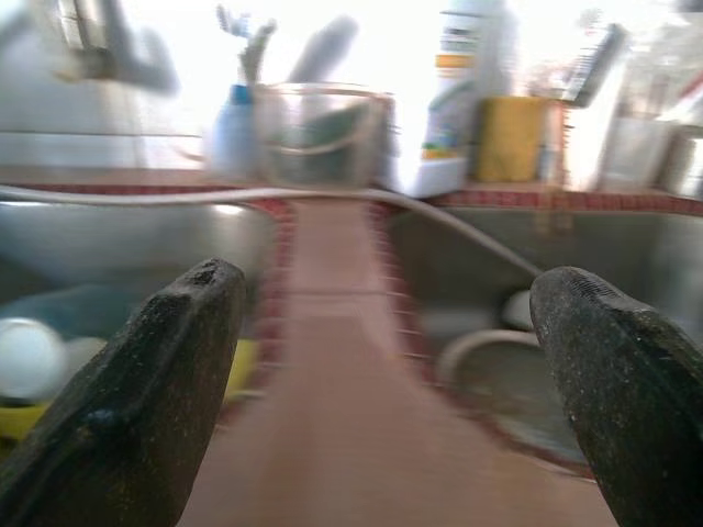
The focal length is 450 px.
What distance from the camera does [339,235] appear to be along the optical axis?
0.345 meters

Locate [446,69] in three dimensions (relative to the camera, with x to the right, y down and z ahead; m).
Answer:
(0.083, -0.159, 0.376)

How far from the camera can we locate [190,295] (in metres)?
0.078

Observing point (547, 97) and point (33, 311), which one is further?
point (547, 97)

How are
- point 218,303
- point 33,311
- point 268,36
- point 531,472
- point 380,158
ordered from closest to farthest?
point 218,303 → point 531,472 → point 33,311 → point 268,36 → point 380,158

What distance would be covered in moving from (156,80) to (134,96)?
29mm

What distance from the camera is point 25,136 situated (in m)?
0.464

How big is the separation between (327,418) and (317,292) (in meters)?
0.100

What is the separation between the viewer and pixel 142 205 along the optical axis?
41.4cm

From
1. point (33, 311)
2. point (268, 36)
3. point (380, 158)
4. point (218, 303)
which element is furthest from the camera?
point (380, 158)

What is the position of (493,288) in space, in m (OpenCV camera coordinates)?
(0.156, 0.034, 0.477)

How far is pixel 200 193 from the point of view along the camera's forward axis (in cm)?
43.0

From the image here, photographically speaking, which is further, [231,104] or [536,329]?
[231,104]

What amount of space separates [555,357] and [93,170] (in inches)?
19.81

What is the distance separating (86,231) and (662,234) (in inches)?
23.09

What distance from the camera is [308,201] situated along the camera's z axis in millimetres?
406

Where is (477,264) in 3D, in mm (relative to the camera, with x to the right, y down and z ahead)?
(134, 8, 461)

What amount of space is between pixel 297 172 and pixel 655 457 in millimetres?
354

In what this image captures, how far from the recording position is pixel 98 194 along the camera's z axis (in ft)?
1.346

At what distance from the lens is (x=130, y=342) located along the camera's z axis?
0.066 m

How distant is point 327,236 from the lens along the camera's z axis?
1.123 ft

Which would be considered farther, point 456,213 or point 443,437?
point 456,213

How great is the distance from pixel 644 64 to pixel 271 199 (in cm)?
35.1
